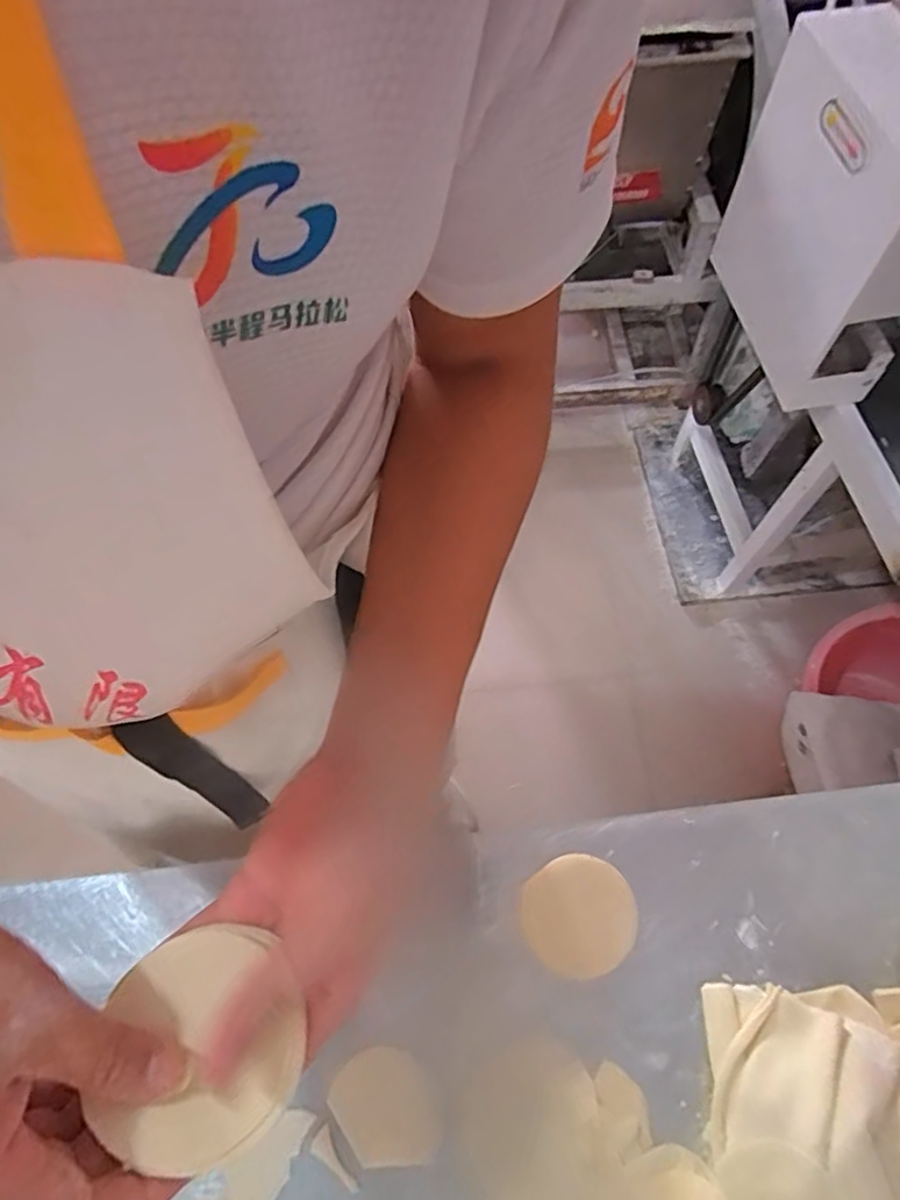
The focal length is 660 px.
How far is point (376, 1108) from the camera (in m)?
0.474
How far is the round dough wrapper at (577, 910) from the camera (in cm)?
51.9
